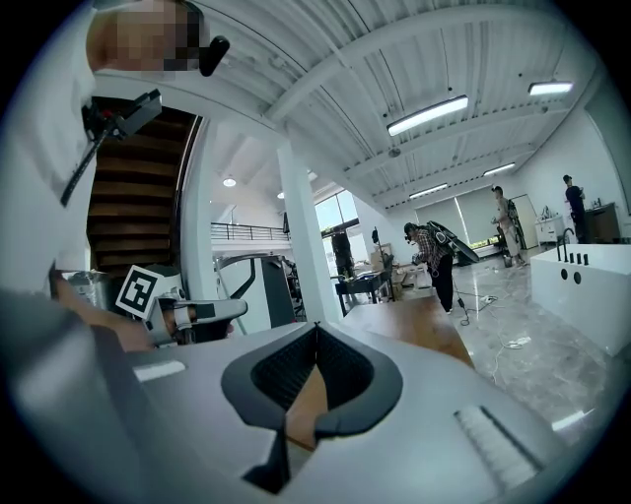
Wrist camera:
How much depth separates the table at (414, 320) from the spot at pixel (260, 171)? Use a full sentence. Seen from the camera, the spot at pixel (260, 171) lies further off than the table at (414, 320) by about 4.72 m.
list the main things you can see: gripper jaws, people, fiducial marker, wooden stairs, white column, ceiling lights, white sink unit, cables
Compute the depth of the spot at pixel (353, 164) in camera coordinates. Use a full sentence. The distance between the lens and the spot at pixel (353, 164) is 2.64 m.
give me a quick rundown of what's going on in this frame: Fisheye view of a bright, white-walled workshop or lab with a shiny floor and a high beamed ceiling. Black gripper jaws fill the near foreground, and someone at the left edge has a blurred face and a black-and-white marker near their hand. Several other people are standing further back in the room.
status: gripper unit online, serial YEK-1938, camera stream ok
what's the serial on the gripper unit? The gripper unit's serial is YEK-1938.
